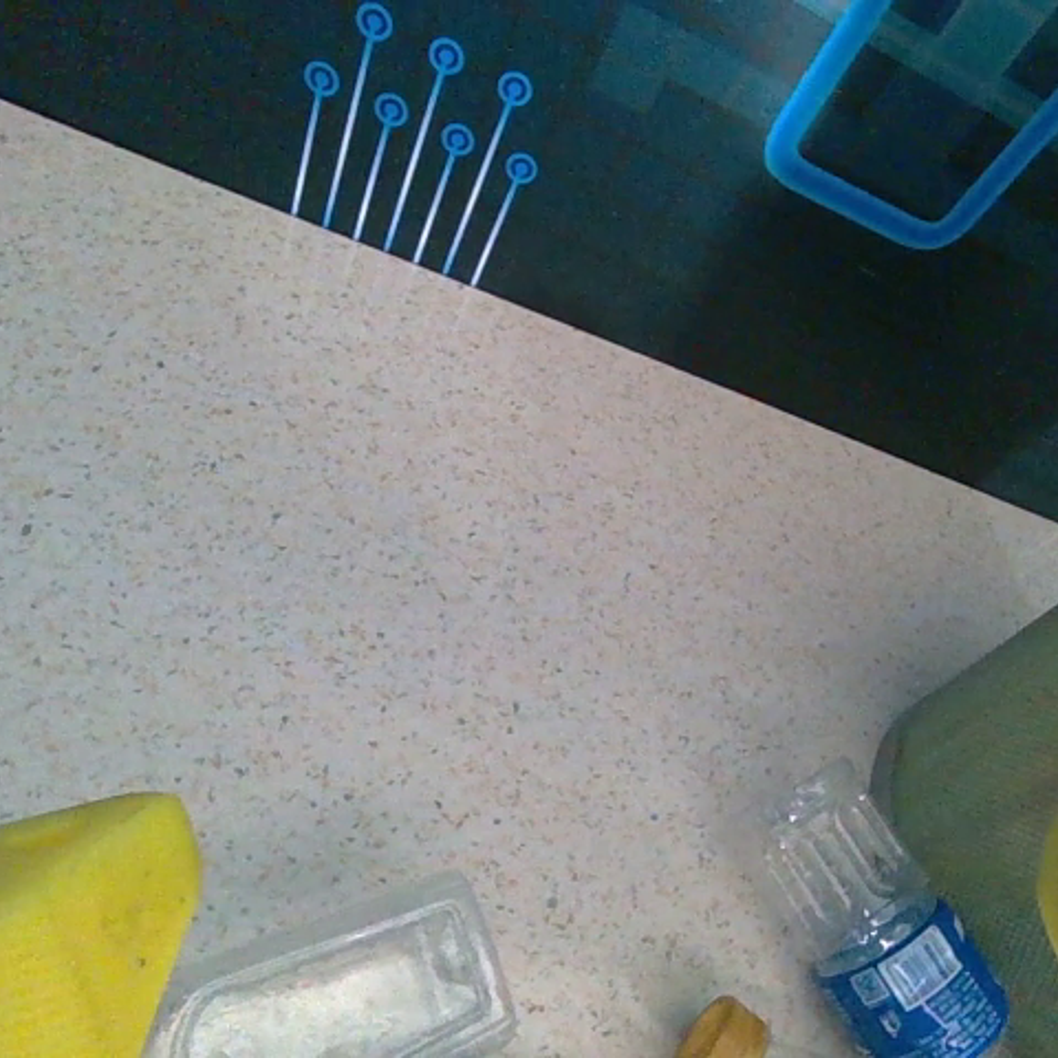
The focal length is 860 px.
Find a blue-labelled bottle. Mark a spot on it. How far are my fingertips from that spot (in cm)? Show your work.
Where the fingertips would meet: pixel (615, 843), depth ≈ 9.3 cm
Blue-labelled bottle: pixel (895, 959), depth ≈ 33.4 cm
Ahead = object depth - fingertip depth = 33.4 - 9.3 = 24.1 cm
Right of the fingertips ≈ 11.4 cm
Down from the fingertips ≈ 13.5 cm
Straight-line distance = sqrt(ahead^2 + right^2 + down^2) = sqrt(24.1^2 + 11.4^2 + 13.5^2) = 29.9 cm
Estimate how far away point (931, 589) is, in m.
0.56
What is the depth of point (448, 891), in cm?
27.6
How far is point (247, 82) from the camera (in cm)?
44.2
